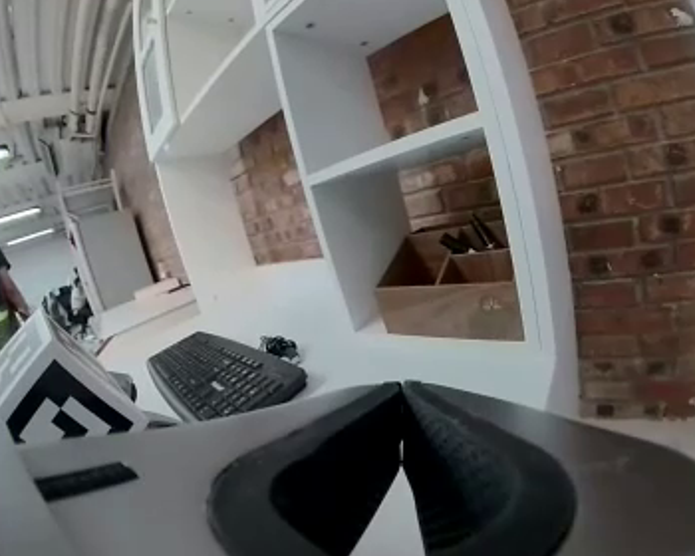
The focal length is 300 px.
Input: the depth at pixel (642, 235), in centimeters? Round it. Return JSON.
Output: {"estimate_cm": 37}
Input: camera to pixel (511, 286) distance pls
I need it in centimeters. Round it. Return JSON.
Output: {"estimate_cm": 28}
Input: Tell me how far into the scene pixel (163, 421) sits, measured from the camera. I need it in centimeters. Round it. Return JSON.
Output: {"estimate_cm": 24}
